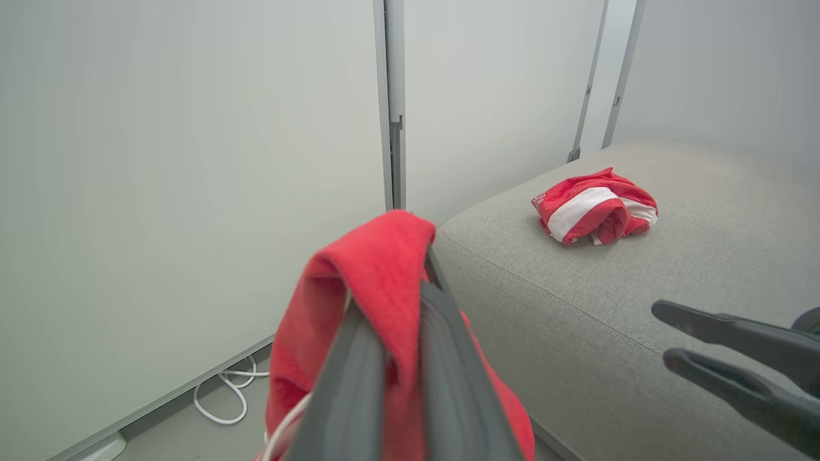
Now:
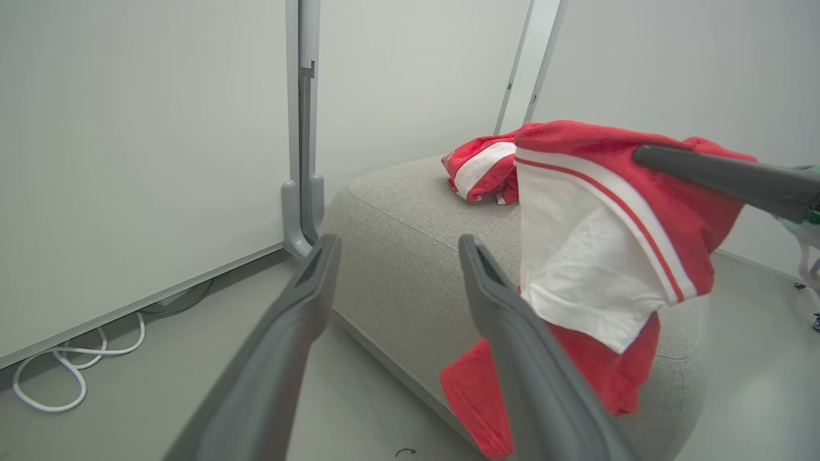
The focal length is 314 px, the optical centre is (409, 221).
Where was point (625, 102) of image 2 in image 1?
[726, 95]
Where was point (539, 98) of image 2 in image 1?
[622, 101]
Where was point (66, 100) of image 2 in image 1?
[228, 187]
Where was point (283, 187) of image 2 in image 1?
hidden
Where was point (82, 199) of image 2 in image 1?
[240, 258]
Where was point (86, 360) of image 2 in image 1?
[243, 380]
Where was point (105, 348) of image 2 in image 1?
[255, 371]
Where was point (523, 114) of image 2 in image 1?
[606, 119]
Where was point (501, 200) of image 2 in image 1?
[597, 240]
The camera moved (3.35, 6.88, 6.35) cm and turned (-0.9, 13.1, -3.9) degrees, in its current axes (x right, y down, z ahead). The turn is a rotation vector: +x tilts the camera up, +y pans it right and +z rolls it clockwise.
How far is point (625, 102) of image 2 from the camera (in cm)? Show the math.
Same point in image 1: (726, 95)
Lens distortion: too large to triangulate
Depth by eye ≈ 113.7 cm
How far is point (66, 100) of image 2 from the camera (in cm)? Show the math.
Same point in image 1: (228, 187)
Lens distortion: too large to triangulate
Depth by eye ≈ 39.3 cm
